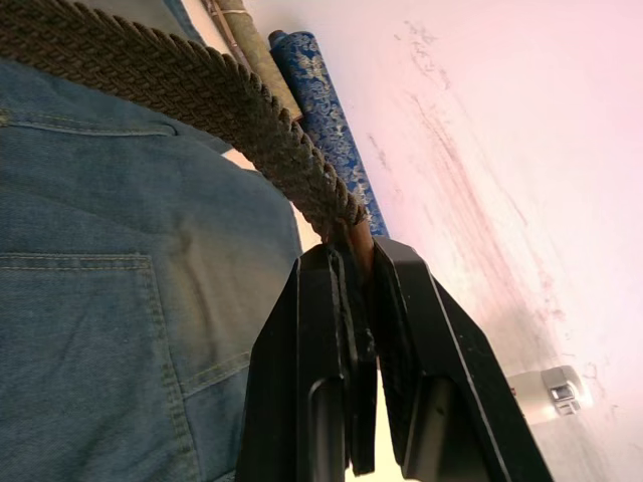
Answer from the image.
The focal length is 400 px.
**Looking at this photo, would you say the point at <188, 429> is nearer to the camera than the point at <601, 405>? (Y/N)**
Y

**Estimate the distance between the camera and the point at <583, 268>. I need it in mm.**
551 mm

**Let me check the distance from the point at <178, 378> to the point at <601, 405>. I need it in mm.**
599 mm

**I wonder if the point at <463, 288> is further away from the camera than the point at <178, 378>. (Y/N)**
Y

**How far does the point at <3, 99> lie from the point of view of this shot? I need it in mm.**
214 mm

